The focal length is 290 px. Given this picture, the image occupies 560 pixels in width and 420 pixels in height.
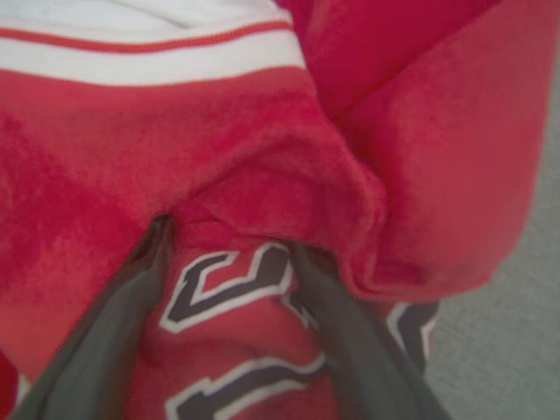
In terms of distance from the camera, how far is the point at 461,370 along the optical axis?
114 mm

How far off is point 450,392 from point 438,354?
16mm

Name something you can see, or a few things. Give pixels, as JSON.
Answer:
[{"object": "red cloth", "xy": [45, 163]}]

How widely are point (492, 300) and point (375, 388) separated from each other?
0.271 feet

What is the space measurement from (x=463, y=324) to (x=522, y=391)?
0.131ft

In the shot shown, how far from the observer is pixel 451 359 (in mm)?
113

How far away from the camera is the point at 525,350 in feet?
0.39

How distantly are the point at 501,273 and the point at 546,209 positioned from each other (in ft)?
0.10

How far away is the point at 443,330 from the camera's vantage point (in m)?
0.11

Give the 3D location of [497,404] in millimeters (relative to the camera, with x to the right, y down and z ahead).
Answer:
(83, 75, 117)

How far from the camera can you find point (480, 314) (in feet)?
0.37

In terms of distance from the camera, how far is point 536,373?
0.12 meters

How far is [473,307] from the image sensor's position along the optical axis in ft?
0.37

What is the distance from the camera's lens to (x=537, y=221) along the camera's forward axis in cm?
11.7

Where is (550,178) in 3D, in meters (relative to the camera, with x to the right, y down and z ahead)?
(0.104, -0.012, 0.119)
